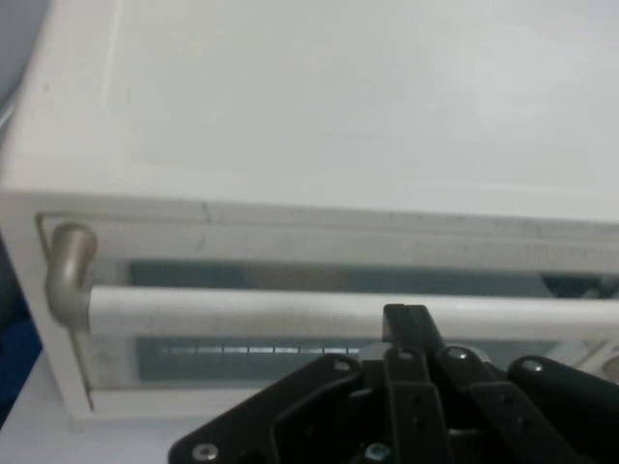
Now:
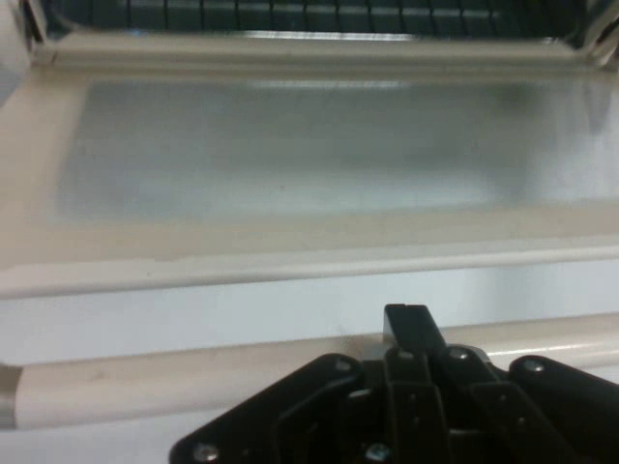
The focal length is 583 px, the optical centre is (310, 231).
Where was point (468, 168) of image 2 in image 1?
out of view
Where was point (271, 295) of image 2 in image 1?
out of view
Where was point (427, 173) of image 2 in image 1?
out of view
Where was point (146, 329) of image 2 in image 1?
out of view
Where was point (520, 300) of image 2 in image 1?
out of view
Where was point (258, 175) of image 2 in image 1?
out of view
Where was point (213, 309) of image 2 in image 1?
out of view
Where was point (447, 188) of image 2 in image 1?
out of view
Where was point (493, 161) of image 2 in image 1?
out of view
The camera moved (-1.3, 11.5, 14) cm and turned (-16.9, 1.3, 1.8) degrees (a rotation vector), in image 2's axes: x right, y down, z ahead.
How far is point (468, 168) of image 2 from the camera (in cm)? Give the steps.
Match in image 1: out of view, so can't triangulate
Depth by eye ≈ 45.1 cm
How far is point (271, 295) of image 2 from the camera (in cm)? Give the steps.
Match in image 1: out of view, so can't triangulate
Depth by eye ≈ 38.0 cm
